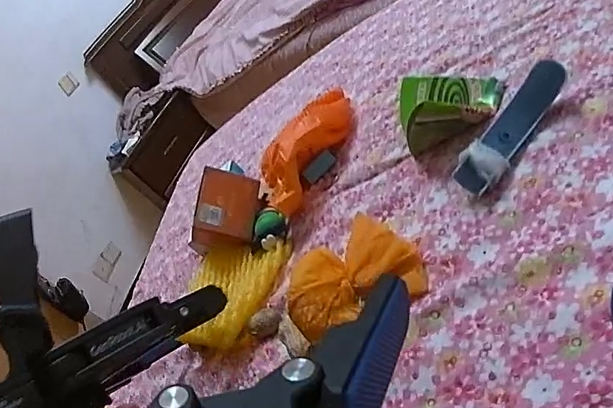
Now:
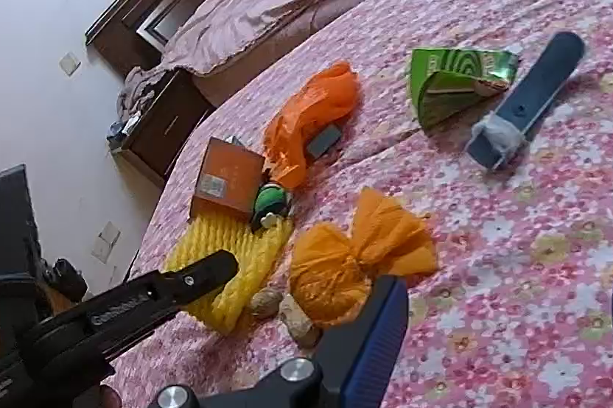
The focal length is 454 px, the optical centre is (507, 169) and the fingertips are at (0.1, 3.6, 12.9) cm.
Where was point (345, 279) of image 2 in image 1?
[340, 301]
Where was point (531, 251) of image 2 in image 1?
[515, 274]
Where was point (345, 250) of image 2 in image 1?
[340, 273]
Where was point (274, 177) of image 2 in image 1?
[271, 203]
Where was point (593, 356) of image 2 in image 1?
[572, 373]
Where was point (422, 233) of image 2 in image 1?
[413, 256]
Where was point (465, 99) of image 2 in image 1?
[452, 126]
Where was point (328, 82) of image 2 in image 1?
[322, 108]
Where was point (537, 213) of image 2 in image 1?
[521, 237]
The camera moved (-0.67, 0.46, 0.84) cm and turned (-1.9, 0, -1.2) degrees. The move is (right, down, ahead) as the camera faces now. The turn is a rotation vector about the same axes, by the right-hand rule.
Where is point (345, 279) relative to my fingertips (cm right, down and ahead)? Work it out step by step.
In image 1: (340, 301)
Lens distortion: too large to triangulate
Depth ≈ 18.0 cm
Right of the camera ≈ -6.9 cm
Down from the camera ≈ 4.7 cm
From the fingertips = (right, down, depth) - fingertips = (-6.9, 4.7, 18.0) - (0.1, 3.6, 12.9) = (-7.0, 1.1, 5.1) cm
Between the fingers? no
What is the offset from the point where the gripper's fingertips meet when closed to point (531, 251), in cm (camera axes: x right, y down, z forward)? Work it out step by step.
In image 1: (515, 274)
Lens distortion: small
With the camera's turn undone = (515, 274) rotated by (1.9, 0, 1.2) degrees = (513, 258)
Shift in x = 513 - 531 = -18 px
Pixels from centre = 513 - 507 = 6 px
Depth = (focal length * move right - pixels from centre * move ahead) / shift = (454 * (-0.67) - 6 * 0.84) / (-18) = (-304.18 - 5.04) / (-18) = -309.22 / (-18) = 17.2 cm
Right of the camera = (x - centre x) * depth / focal length = (531 - 507) * 17.2 / 454 = 0.9 cm
Down from the camera = (y - centre y) * depth / focal length = (251 - 169) * 17.2 / 454 = 3.1 cm
From the fingertips = (right, down, depth) - fingertips = (0.9, 3.1, 17.2) - (0.1, 3.6, 12.9) = (0.8, -0.5, 4.3) cm
Between the fingers? no
